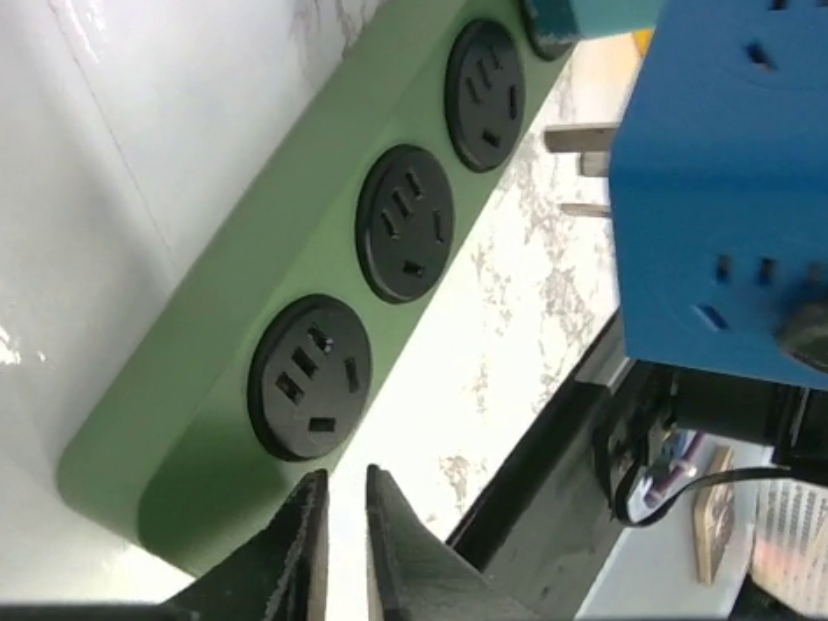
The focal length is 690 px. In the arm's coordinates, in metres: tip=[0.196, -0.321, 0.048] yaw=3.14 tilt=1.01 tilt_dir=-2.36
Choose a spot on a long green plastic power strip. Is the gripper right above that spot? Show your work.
Long green plastic power strip: pixel (186, 472)
Where the gripper would land: (334, 484)
Offset right in the picture ≈ -0.033 m
Offset up in the picture ≈ 0.010 m
Picture right, in the arm's axes = (cos(yaw), sin(yaw)) = (cos(3.14), sin(3.14)) = (-1.000, 0.002)
Picture up, in the arm's axes = (-sin(yaw), cos(yaw)) = (-0.002, -1.000)
Move = offset right × picture right + offset up × picture up = -0.033 × (-1.000, 0.002) + 0.010 × (-0.002, -1.000) = (0.033, -0.010) m
Goal = tip + move = (0.196, -0.321) + (0.033, -0.010) = (0.229, -0.331) m
Distance to move = √(0.033² + (-0.010)²) = 0.034 m
Lined up (within 0.02 m)? 0.034 ≥ 0.02, so no
